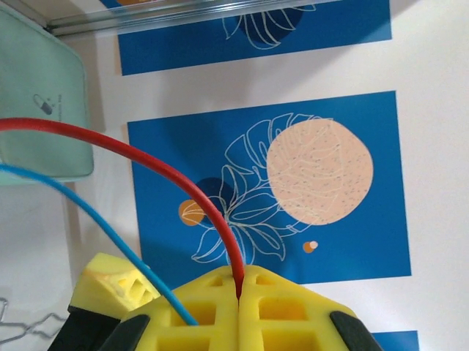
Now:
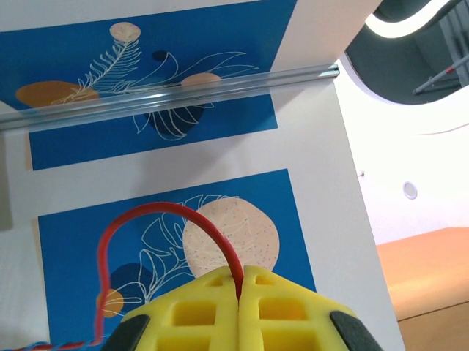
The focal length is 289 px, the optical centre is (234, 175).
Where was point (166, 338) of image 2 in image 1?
on the gripper
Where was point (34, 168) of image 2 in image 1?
[123, 73]
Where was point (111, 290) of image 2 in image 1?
[192, 202]
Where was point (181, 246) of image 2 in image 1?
[264, 166]
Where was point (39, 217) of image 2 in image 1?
[129, 123]
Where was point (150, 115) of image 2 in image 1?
[241, 18]
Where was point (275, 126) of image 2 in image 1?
[389, 37]
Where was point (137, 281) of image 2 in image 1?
[218, 195]
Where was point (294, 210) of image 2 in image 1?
[396, 141]
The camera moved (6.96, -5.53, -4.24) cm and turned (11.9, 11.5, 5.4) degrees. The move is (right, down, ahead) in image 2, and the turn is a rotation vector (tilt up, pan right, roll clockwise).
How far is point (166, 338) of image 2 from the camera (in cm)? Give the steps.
In image 1: it moves with the camera, so can't triangulate
Depth by eye ≈ 5.9 cm
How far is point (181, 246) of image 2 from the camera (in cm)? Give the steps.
In image 1: (264, 166)
Lens distortion: small
Without the rotation = (264, 166) rotated by (-11.9, -11.5, -5.4) degrees = (208, 227)
Disparity in x = 208 - 181 = 27 px
Pixels from centre = 208 - 234 = -26 px
Depth = (focal length · move right - pixels from centre · move ahead) / disparity = (289 · 6.96 - (-26) · (-4.24)) / 27 = (2011.44 - 110.24) / 27 = 1901.2 / 27 = 70.4 cm
